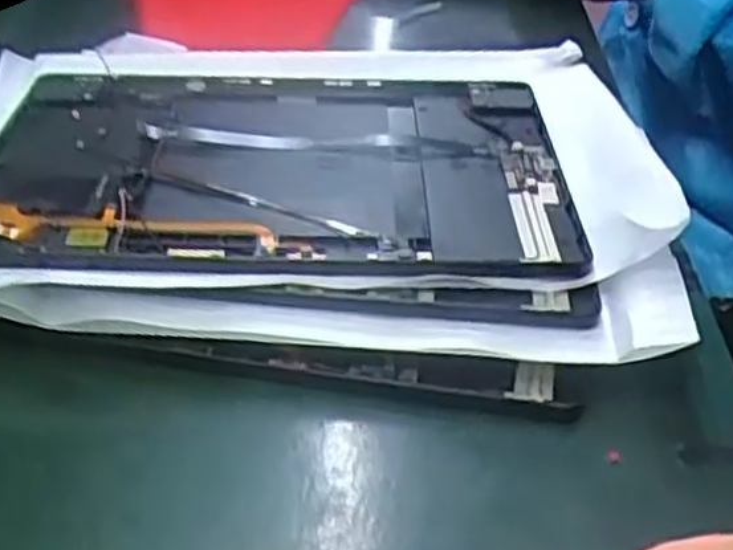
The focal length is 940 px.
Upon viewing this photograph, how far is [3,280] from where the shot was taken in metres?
0.32

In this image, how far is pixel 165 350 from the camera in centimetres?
33.0

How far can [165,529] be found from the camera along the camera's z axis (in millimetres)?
275

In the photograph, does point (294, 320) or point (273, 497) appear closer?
point (273, 497)

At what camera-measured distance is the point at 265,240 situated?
34.2cm

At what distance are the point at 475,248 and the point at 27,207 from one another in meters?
0.17

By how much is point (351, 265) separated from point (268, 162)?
8.2 centimetres

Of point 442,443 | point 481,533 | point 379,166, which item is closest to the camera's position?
point 481,533

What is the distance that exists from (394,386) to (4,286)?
13.8 cm

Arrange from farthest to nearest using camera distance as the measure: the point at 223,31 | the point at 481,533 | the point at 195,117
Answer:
1. the point at 223,31
2. the point at 195,117
3. the point at 481,533

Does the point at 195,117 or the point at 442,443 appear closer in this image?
the point at 442,443

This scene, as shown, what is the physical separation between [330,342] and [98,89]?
18.7 cm

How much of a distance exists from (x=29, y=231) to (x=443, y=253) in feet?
0.49

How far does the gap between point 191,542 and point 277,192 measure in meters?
0.15

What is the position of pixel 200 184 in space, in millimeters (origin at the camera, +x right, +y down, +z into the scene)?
(-66, -36, 373)

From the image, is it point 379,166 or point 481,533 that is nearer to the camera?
point 481,533

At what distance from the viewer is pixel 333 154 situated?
394mm

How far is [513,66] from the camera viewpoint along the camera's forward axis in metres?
0.49

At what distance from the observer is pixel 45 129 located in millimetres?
403

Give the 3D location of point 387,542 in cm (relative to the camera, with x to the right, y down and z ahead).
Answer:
(0.6, 7.8, 27.4)

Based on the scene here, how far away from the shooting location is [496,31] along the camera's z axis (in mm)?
768

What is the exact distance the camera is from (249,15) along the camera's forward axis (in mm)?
571

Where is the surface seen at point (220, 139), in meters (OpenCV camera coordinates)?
(-0.061, -0.057, 0.393)
